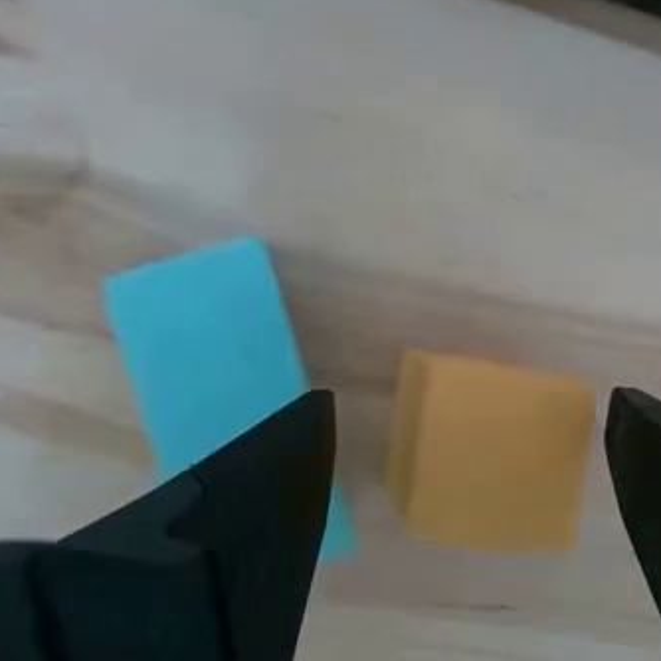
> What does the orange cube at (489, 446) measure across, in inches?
1.4 in.
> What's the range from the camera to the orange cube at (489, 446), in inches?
4.3 in.
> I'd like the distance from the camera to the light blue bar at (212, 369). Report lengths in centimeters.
11.6 cm.
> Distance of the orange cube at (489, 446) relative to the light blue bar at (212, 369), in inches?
2.0 in.
